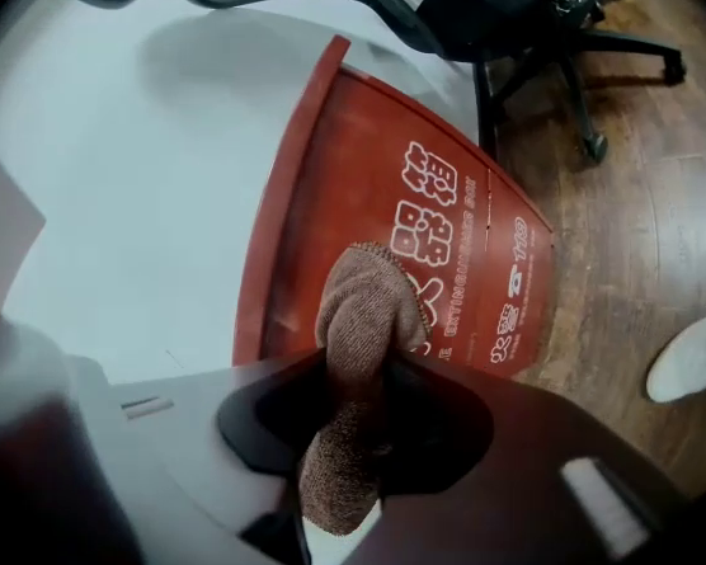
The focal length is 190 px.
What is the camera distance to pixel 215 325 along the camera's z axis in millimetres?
260

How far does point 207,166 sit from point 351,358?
1.087ft

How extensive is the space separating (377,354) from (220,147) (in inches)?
13.79

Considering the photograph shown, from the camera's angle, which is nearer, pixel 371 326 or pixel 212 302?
pixel 371 326

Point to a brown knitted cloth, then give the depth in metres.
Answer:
[362,304], 0.094 metres

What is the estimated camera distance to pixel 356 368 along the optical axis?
0.288ft

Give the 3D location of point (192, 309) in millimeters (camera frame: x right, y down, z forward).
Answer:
(-243, 45, 246)

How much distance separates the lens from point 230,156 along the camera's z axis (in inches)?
9.08

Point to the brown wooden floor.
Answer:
(667, 197)

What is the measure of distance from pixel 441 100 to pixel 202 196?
582mm

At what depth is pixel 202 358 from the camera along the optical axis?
258mm

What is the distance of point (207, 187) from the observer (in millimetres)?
228

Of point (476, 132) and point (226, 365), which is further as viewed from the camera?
point (476, 132)

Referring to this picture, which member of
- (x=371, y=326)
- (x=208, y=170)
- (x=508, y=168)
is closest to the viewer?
(x=371, y=326)

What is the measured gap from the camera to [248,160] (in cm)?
24.0

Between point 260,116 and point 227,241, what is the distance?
0.700 ft

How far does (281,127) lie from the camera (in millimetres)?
245

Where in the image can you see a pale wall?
[146,183]

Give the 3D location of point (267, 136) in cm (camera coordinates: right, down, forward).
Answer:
(-14.0, -22.8, 24.2)

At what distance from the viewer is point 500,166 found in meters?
0.41
